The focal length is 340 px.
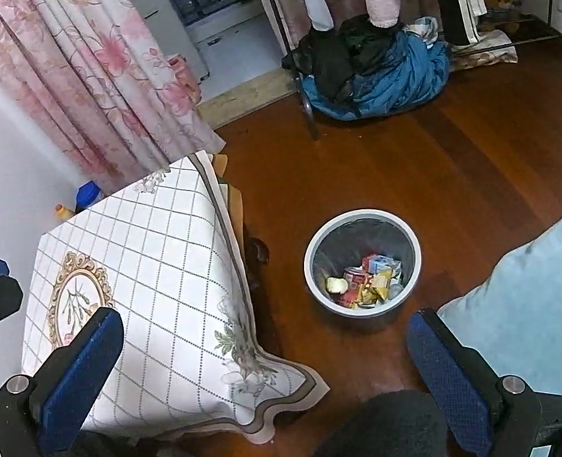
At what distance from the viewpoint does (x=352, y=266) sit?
0.859m

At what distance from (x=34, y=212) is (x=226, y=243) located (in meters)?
1.043

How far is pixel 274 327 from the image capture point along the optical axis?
95.4 centimetres

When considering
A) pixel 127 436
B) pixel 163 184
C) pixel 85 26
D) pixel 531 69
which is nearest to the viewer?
pixel 127 436

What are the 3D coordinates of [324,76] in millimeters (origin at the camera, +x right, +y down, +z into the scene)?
(159, -540, 1134)

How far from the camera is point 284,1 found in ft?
3.634

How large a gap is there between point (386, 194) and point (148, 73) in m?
0.959

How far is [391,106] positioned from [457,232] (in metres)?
0.534

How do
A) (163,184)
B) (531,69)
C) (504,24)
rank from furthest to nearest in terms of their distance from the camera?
(504,24), (531,69), (163,184)

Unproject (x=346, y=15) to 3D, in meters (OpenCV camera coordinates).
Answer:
(0.289, -0.894, 1.231)

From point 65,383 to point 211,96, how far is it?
6.247 feet

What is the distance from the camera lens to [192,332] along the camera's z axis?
0.531 m

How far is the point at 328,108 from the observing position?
121.9 cm

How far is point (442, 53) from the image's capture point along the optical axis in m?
1.097

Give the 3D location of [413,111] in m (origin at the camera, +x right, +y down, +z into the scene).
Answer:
(0.532, -0.458, 1.242)

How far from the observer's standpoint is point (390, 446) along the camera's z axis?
305 millimetres

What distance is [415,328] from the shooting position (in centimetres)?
10.7

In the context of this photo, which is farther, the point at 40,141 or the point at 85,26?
the point at 40,141

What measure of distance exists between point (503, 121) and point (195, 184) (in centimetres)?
114.6

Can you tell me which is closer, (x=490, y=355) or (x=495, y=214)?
(x=490, y=355)

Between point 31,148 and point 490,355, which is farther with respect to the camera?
point 31,148

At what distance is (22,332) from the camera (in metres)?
0.890

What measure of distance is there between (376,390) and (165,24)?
1.915m
